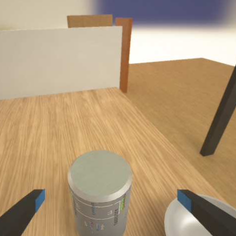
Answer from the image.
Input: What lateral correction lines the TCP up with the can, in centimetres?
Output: 0.7 to the left
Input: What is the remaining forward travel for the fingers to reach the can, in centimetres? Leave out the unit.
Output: 4.9
